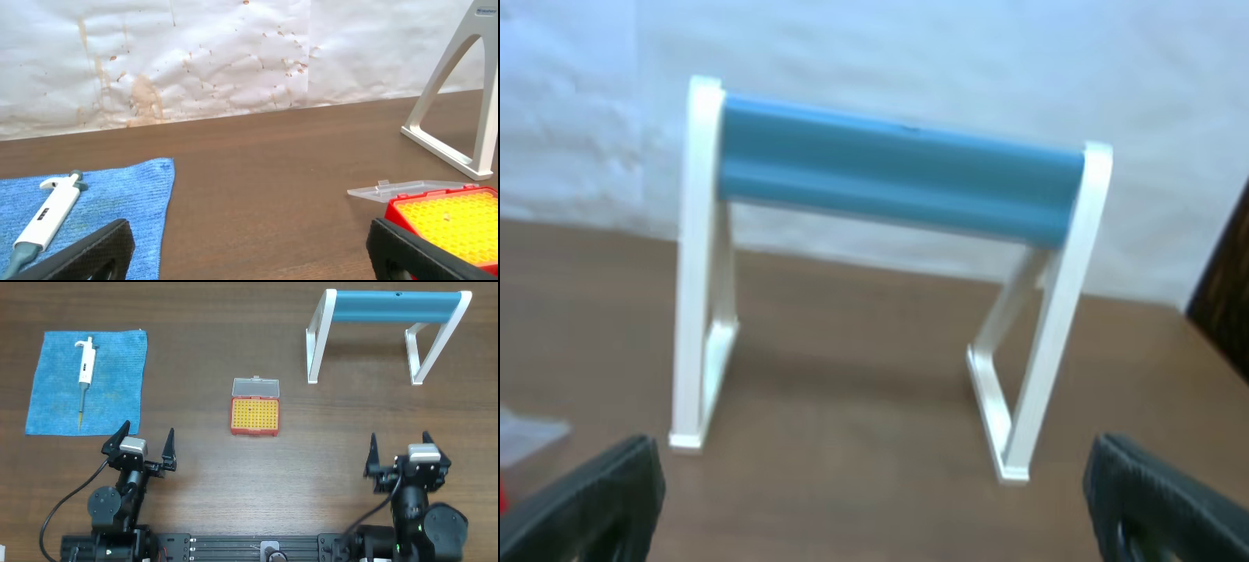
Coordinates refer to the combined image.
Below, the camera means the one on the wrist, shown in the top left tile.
forward distance from the gripper tips along the tool axis to the cloth at column 125, row 203 (centimetres): 19.7
L/R of the pipette at column 50, row 214 w.r.t. gripper: left
lateral move to align with the cloth at column 125, row 203 (centimetres; use signs: + is left): +18.1
range to the pipette at column 50, row 214 (centimetres): 32.1
